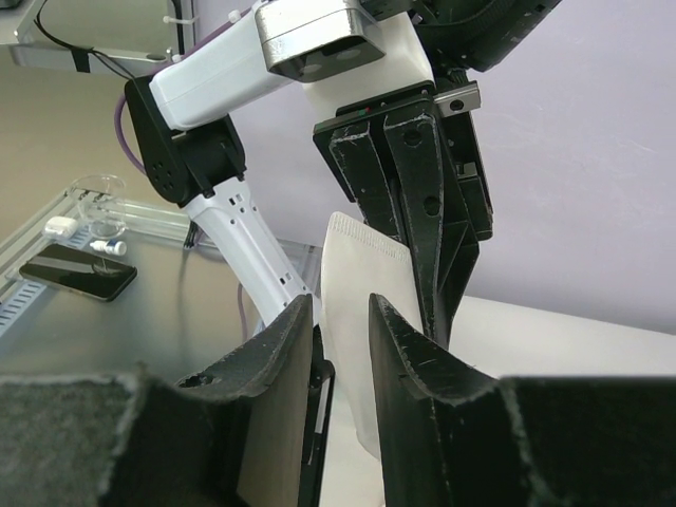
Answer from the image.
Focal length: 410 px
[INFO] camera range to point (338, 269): 6.4 in.
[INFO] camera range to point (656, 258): 29.1 in.
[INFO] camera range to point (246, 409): 2.0 in.
